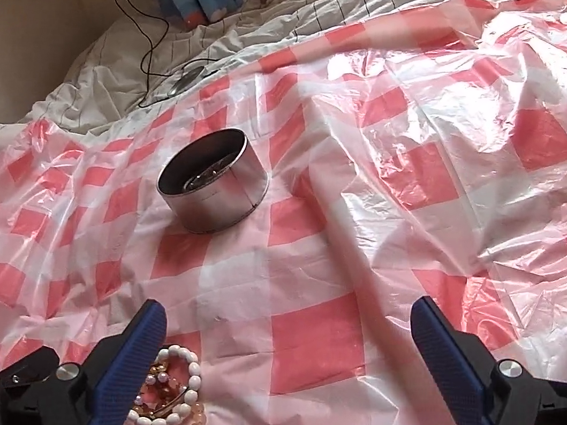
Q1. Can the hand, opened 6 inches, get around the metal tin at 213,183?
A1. yes

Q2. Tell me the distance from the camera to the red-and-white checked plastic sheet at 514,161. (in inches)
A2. about 7.6 inches

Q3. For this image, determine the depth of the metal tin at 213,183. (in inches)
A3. about 10.3 inches

